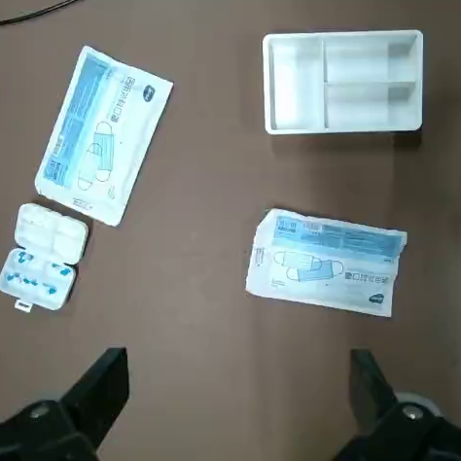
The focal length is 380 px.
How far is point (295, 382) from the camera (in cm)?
65.1
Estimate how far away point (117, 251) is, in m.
0.623
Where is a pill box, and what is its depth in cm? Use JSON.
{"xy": [38, 275], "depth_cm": 61.4}
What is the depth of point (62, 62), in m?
0.586
